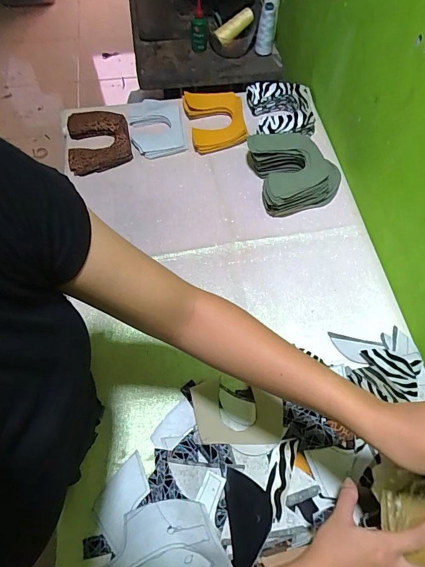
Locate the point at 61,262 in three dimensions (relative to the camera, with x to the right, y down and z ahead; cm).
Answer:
(-11.1, -1.5, 26.0)

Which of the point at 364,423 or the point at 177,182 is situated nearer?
the point at 364,423

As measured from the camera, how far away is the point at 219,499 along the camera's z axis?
1.517 ft

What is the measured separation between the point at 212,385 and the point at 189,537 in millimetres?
199

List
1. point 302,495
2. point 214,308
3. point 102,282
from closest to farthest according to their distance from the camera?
point 102,282 < point 214,308 < point 302,495

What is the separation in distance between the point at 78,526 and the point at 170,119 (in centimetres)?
80.9

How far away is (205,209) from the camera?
29.36 inches

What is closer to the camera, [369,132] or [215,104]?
[369,132]

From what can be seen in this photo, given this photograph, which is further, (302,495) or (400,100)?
(400,100)

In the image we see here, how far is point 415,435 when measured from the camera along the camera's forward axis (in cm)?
27.9

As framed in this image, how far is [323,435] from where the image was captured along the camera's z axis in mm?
521

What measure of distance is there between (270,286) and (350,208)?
0.256 m

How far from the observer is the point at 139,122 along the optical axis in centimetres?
83.7

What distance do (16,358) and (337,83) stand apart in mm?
890

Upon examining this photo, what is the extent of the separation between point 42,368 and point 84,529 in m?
0.377

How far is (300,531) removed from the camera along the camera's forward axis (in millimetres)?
463

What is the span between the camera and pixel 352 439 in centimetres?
51.2

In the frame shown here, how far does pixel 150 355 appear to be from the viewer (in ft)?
1.969

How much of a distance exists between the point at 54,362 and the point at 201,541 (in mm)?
325

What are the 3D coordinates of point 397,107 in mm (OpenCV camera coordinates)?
(306, -290, 586)

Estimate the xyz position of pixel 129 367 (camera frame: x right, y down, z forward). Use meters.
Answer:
(-0.138, 0.140, 0.590)

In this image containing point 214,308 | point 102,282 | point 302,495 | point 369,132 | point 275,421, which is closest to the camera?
point 102,282

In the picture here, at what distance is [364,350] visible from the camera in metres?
0.599
